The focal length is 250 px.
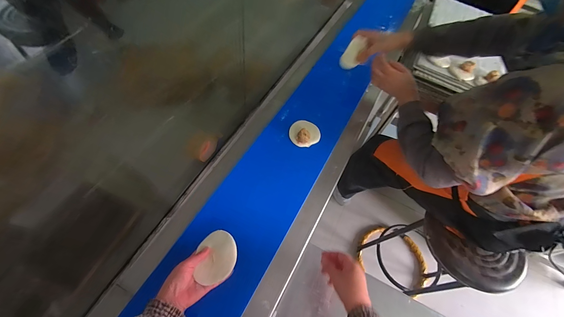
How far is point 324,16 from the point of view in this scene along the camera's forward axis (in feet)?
6.060

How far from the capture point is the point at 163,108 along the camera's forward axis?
2.276ft

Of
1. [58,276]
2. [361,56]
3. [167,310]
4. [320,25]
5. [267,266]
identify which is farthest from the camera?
[320,25]

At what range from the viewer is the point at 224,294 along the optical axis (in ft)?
1.660

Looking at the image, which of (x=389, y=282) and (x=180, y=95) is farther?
(x=389, y=282)

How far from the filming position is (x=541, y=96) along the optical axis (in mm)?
422

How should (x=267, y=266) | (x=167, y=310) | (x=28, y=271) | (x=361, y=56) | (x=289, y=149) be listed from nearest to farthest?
(x=167, y=310) < (x=267, y=266) < (x=289, y=149) < (x=361, y=56) < (x=28, y=271)

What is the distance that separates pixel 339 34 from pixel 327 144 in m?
0.589

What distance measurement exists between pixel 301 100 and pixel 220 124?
1.428ft

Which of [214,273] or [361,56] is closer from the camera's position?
[214,273]

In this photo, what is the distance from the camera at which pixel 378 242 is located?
47.54 inches

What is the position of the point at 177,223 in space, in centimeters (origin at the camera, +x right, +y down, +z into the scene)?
(-25.0, 15.7, 60.0)

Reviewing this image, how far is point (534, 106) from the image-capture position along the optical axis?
429mm

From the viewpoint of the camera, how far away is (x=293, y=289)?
1.854ft

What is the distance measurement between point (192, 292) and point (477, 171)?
2.022 feet

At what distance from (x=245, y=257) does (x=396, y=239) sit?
118.5 cm

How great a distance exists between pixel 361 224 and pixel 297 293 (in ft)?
3.520

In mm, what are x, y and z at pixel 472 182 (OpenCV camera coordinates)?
(392, 50, 515)

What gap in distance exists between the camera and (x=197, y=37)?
1.255 m

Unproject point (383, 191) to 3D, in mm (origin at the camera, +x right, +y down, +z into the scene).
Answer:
(643, 208, 1586)

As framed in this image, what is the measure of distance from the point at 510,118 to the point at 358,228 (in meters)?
1.149

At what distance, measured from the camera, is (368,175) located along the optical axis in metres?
1.195
